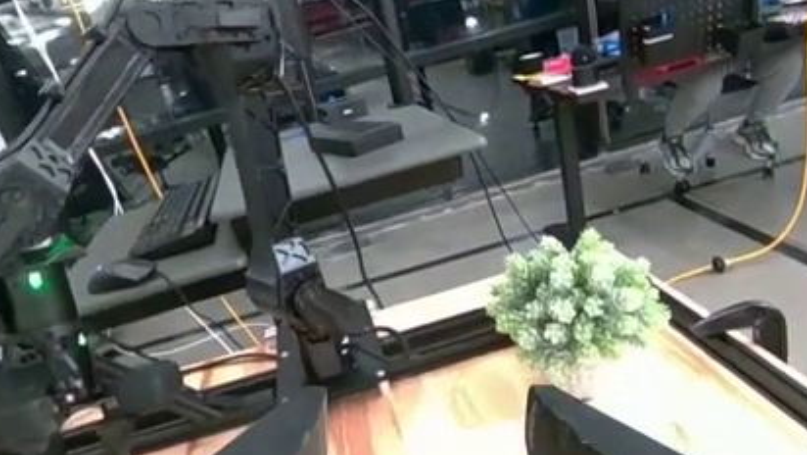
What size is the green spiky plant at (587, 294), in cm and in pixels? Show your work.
Physical size ≈ 13.4 cm
Edges: (508, 334), (646, 265)
Apparent size = √((646 − 508)² + (334 − 265)²) = 154 px
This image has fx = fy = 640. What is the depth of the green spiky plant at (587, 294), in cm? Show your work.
Depth = focal length × physical size / apparent size = 640 × 13.4 / 154 = 55.7 cm
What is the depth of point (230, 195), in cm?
108.1
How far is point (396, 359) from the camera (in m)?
0.709
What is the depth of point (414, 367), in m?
0.702
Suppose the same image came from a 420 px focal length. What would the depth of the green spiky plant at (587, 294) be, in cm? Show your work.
Depth = focal length × physical size / apparent size = 420 × 13.4 / 154 = 36.5 cm
